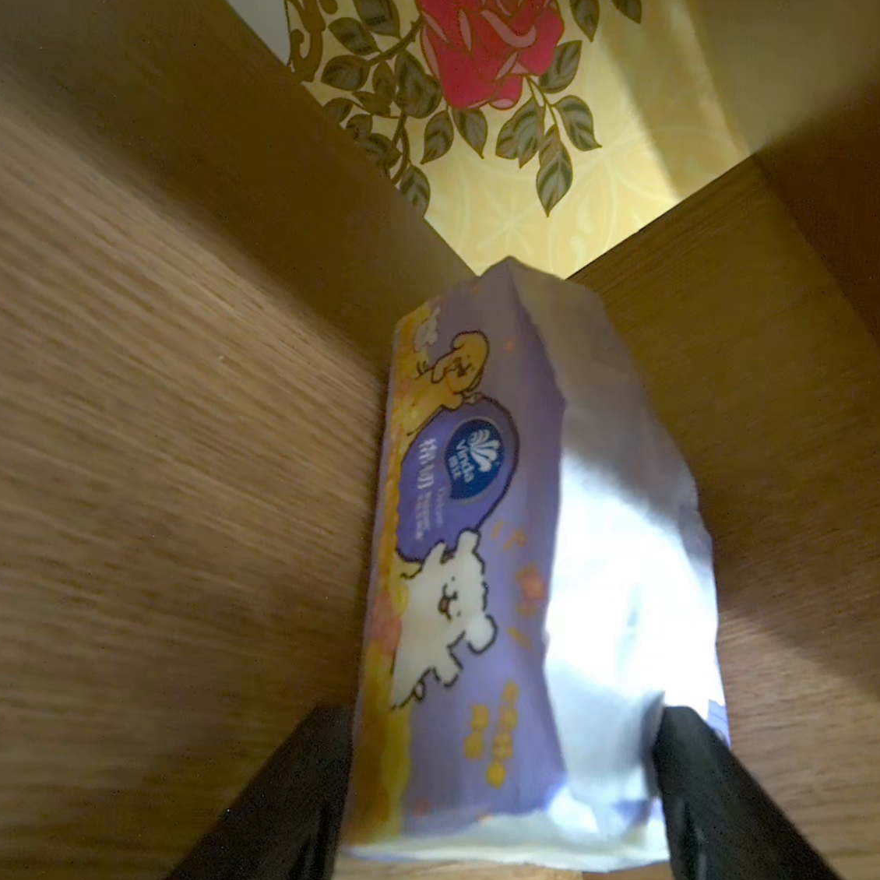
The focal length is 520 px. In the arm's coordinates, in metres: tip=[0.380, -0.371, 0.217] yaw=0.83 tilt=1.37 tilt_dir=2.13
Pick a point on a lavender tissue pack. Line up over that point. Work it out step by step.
Lavender tissue pack: pixel (470, 553)
Spot straight below the gripper: (495, 734)
Offset right in the image ≈ -0.014 m
Offset up in the image ≈ 0.028 m
Image right, in the arm's axes = (cos(yaw), sin(yaw)) = (cos(0.83), sin(0.83)) = (0.675, 0.738)
Image up, in the arm's axes = (-sin(yaw), cos(yaw)) = (-0.738, 0.675)
Move = offset right · image right + offset up · image up = -0.014 · (0.675, 0.738) + 0.028 · (-0.738, 0.675) = (-0.030, 0.009) m
Goal = tip + move = (0.380, -0.371) + (-0.030, 0.009) = (0.350, -0.362) m
Length of the move = √((-0.030)² + 0.009²) = 0.031 m
Lined up before moving (within 0.02 m)? 0.031 ≥ 0.02, so no
